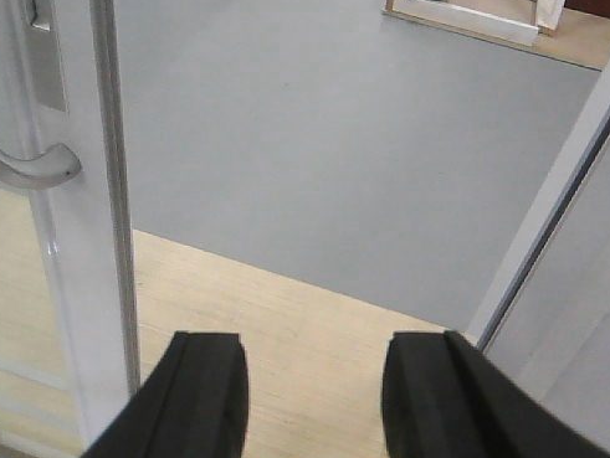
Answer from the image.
The distance from the camera to pixel [585, 310] is 0.41 m.
Measured from the camera, pixel [465, 101] is 2.23 m away.
The depth of pixel [454, 346] is 0.11 m.
From the lens, pixel [328, 346] is about 1.36 m away.
The depth at pixel [358, 255] is 1.58 m.
The segment joining pixel [37, 111] and pixel [585, 310] has a length of 0.42 m.
